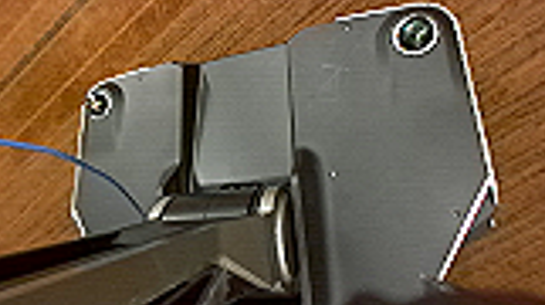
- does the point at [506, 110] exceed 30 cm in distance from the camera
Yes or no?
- Yes.
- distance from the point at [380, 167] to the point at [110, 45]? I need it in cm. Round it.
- About 84 cm.
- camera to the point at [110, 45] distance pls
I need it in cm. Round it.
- About 88 cm.
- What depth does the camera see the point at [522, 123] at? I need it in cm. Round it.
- About 56 cm.
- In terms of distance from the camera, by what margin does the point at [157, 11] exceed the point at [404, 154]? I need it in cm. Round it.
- About 44 cm.
